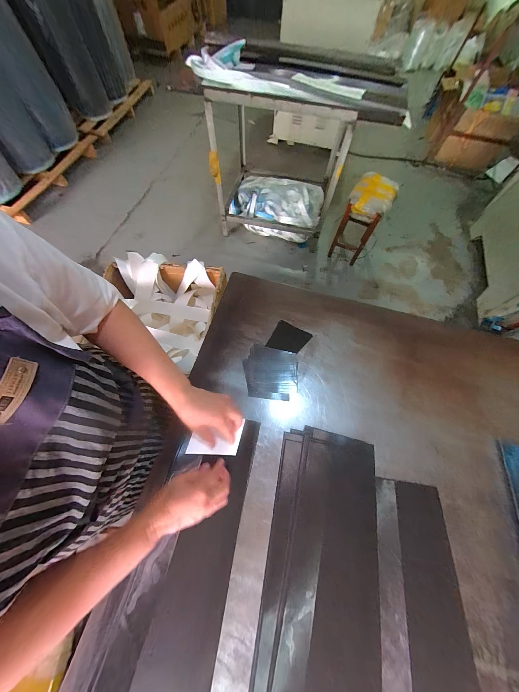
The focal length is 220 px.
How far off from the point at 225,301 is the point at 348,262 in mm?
1385

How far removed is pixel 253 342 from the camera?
22.72 inches

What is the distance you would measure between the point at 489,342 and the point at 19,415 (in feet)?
3.082

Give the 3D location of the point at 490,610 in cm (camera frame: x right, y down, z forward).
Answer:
(40.4, 46.3, 38.5)

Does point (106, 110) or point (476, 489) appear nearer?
point (476, 489)

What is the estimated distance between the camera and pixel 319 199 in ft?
4.972

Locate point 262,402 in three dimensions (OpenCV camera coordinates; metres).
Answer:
(0.007, 0.131, 0.513)

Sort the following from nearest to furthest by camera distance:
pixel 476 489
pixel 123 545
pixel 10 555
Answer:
1. pixel 10 555
2. pixel 123 545
3. pixel 476 489

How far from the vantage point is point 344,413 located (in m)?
0.508

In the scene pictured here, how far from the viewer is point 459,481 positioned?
0.457 meters

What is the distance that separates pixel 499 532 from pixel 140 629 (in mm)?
665

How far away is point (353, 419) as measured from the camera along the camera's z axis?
1.649 feet

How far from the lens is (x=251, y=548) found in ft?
1.348

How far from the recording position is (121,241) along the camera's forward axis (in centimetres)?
172.7

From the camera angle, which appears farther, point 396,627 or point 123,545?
point 396,627

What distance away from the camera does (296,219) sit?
1535 millimetres

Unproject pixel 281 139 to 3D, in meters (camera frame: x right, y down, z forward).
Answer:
(0.201, -1.924, 2.041)

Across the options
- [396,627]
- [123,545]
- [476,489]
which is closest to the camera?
[123,545]

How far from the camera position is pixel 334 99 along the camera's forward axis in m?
1.046

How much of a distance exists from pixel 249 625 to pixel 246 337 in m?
0.542

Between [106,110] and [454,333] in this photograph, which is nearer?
[454,333]

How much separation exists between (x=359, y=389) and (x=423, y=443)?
0.169 meters

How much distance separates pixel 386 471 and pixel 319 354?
0.288 metres
